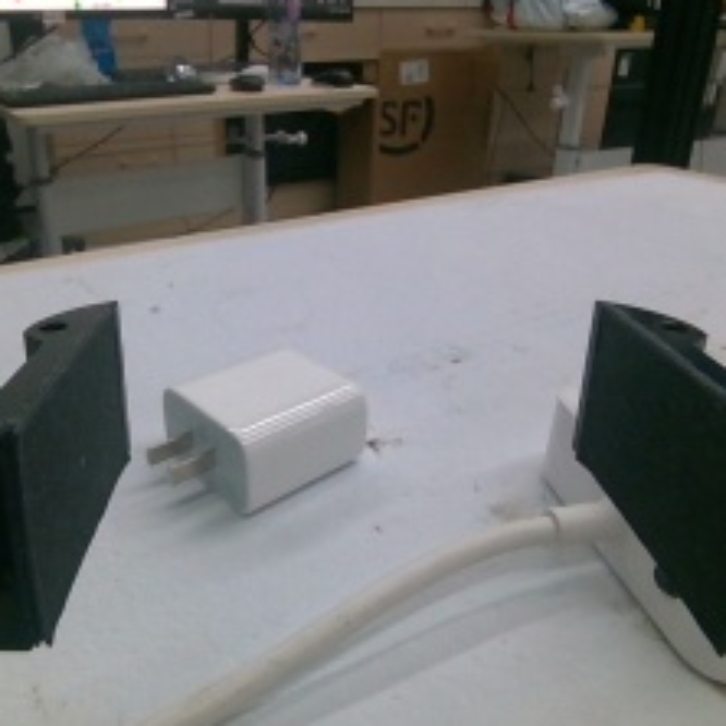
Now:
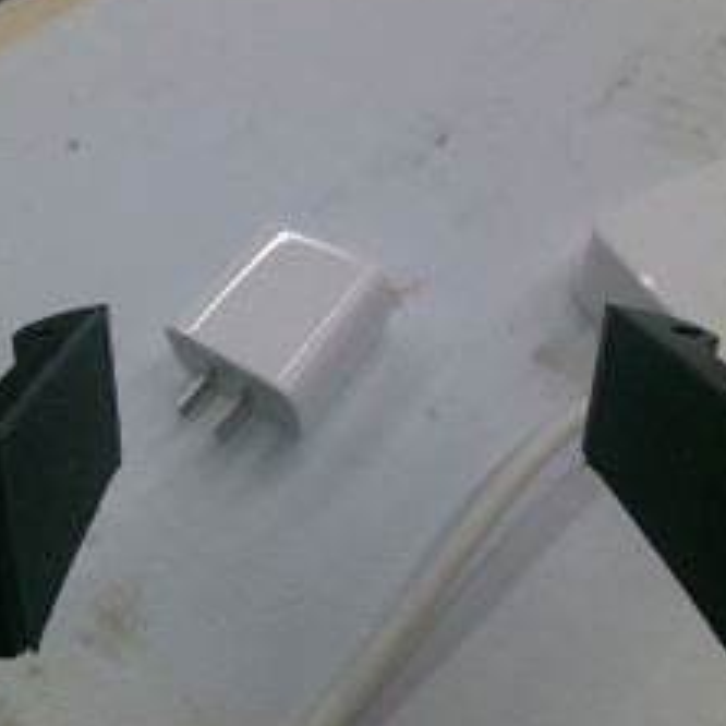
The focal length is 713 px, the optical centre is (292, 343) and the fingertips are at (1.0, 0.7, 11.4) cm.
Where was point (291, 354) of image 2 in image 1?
[260, 418]
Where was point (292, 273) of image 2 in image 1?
[283, 371]
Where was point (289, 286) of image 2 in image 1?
[277, 377]
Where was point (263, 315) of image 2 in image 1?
[247, 390]
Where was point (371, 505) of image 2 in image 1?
[291, 581]
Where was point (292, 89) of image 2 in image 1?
[344, 310]
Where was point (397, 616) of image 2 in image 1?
[275, 661]
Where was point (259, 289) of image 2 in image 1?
[251, 375]
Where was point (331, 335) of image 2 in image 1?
[300, 418]
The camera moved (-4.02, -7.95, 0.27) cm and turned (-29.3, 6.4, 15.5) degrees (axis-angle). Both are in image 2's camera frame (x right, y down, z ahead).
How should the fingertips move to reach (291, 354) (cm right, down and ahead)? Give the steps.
Match in image 1: (260, 418)
Lens distortion: small
Corrected for the turn = (260, 418) rotated by (29.3, -6.4, -15.5) degrees = (143, 58)
Disparity in y = 58 - 354 = -296 px
Pixels from centre = 58 - 343 = -285 px
Depth = (focal length * move down - pixels from centre * move ahead) / disparity = (713 * (-7.95) - (-285) * 0.27) / (-296) = (-5668.35 - (-76.95)) / (-296) = -5591.4 / (-296) = 18.9 cm
Right of the camera = (x - centre x) * depth / focal length = (291 - 292) * 18.9 / 713 = 0.0 cm
Down from the camera = (y - centre y) * depth / focal length = (354 - 343) * 18.9 / 713 = 0.3 cm
From the fingertips = (right, down, depth) - fingertips = (0.0, 0.3, 18.9) - (1.0, 0.7, 11.4) = (-1.0, -0.4, 7.5) cm
Between the fingers? no
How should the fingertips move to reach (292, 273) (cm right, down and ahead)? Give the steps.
Match in image 1: (283, 371)
Lens distortion: small
Corrected for the turn = (283, 371) rotated by (29.3, -6.4, -15.5) degrees = (151, -4)
Disparity in y = -4 - 273 = -277 px
Pixels from centre = -4 - 343 = -347 px
Depth = (focal length * move down - pixels from centre * move ahead) / disparity = (713 * (-7.95) - (-347) * 0.27) / (-277) = (-5668.35 - (-93.69)) / (-277) = -5574.66 / (-277) = 20.1 cm
Right of the camera = (x - centre x) * depth / focal length = (292 - 292) * 20.1 / 713 = 0.0 cm
Down from the camera = (y - centre y) * depth / focal length = (273 - 343) * 20.1 / 713 = -2.0 cm
From the fingertips = (right, down, depth) - fingertips = (0.0, -2.0, 20.1) - (1.0, 0.7, 11.4) = (-1.0, -2.7, 8.7) cm
Between the fingers? no
